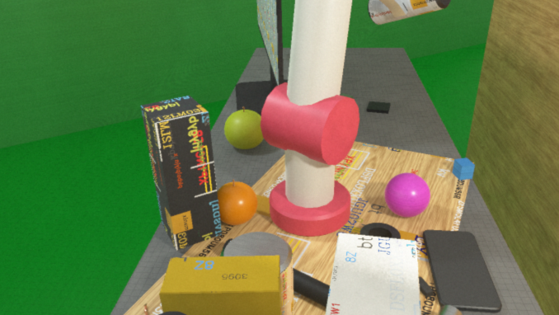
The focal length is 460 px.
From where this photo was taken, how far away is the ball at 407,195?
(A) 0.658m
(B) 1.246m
A

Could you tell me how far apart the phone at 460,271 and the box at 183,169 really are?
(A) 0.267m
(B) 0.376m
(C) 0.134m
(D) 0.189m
B

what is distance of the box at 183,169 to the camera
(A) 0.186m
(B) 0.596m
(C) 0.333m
B

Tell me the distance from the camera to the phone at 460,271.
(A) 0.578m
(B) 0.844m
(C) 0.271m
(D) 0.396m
A

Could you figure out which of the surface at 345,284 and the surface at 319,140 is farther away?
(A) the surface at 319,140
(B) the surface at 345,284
A

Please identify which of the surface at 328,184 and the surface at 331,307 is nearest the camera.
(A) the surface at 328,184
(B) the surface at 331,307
B

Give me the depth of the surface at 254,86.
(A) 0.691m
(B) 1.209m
B

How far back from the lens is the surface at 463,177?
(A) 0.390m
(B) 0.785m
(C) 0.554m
B

